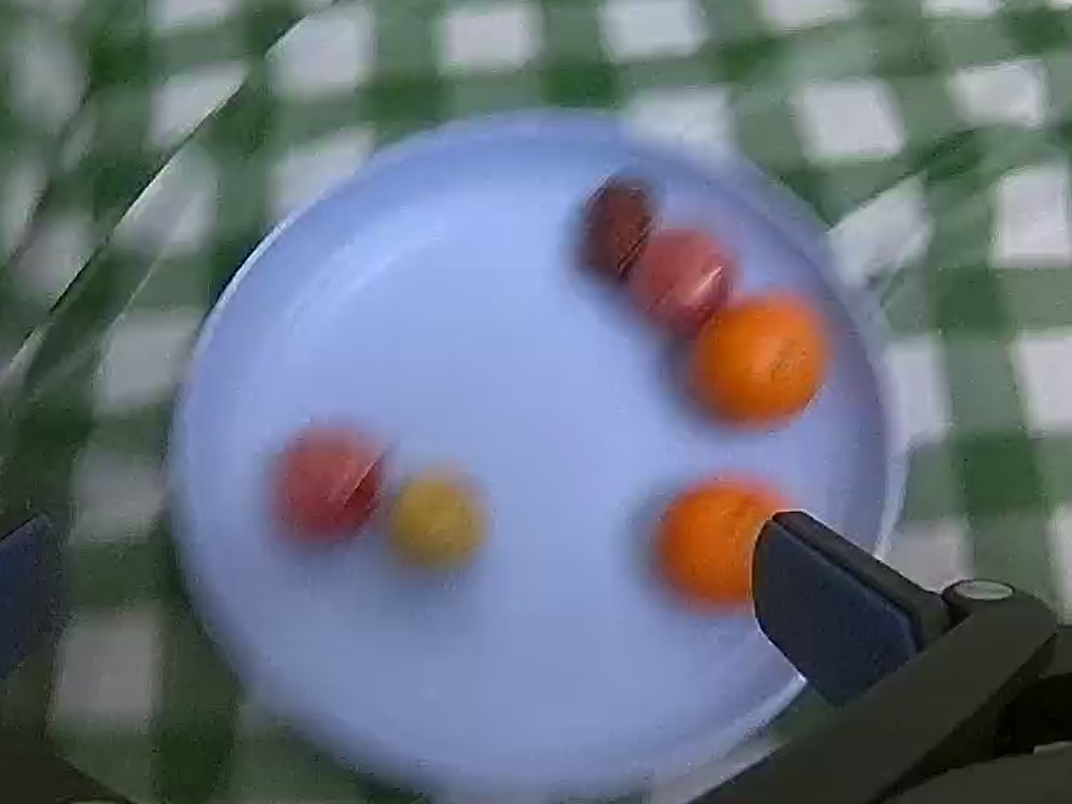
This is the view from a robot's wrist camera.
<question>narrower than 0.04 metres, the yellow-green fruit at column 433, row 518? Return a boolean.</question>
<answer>true</answer>
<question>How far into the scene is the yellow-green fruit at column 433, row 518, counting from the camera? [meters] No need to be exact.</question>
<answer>about 0.27 metres</answer>
